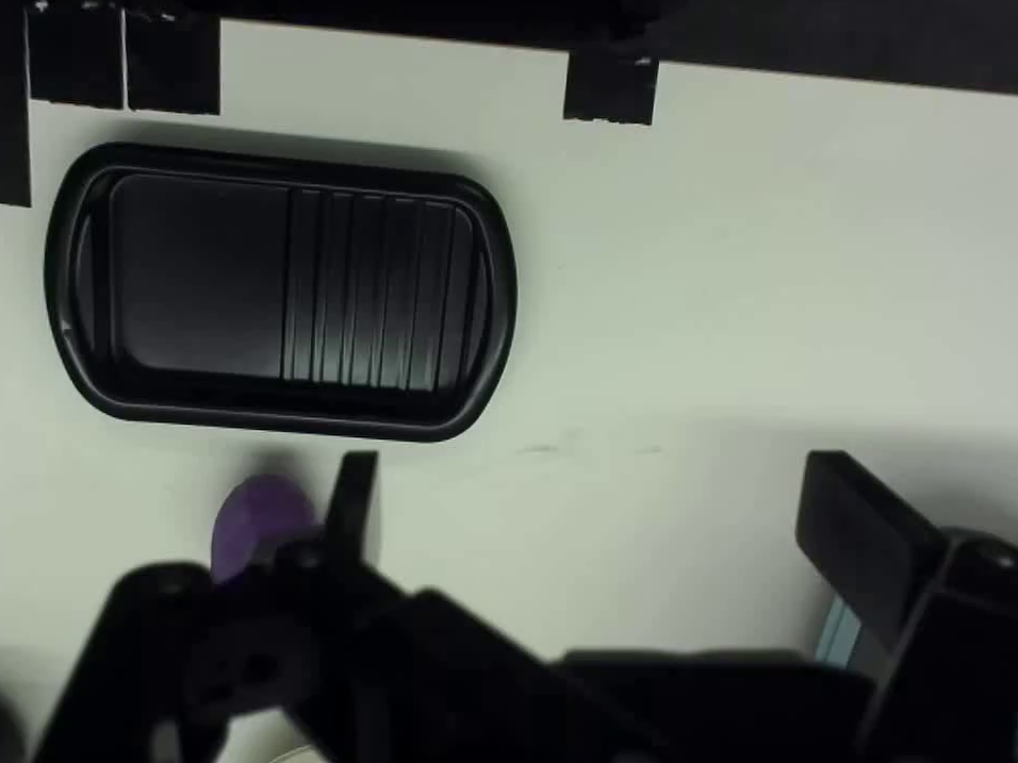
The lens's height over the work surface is four hundred fifty-five millimetres.
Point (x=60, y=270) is twenty-four millimetres above the work surface.
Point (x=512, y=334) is sixteen millimetres above the work surface.
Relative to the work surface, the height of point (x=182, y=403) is nineteen millimetres.
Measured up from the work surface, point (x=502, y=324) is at nineteen millimetres.
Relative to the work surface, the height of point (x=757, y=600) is zero millimetres.
